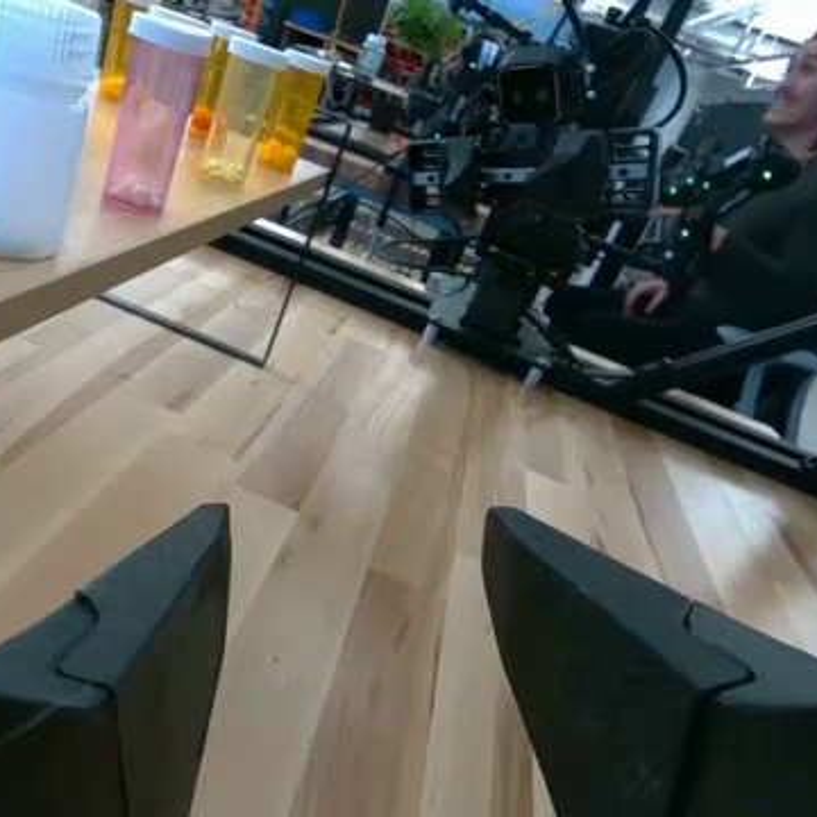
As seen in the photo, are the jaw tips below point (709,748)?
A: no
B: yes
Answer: A
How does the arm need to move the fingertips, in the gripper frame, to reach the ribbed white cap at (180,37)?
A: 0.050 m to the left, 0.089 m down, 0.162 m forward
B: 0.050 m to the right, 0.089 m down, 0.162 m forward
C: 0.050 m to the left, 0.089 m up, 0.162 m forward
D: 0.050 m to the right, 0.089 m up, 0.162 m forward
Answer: C
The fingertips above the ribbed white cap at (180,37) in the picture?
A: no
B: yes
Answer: A
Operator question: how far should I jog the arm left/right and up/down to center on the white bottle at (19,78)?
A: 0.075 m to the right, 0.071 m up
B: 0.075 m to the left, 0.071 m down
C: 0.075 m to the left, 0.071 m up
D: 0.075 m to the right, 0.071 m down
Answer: C
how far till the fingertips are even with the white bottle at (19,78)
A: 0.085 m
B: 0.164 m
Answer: A
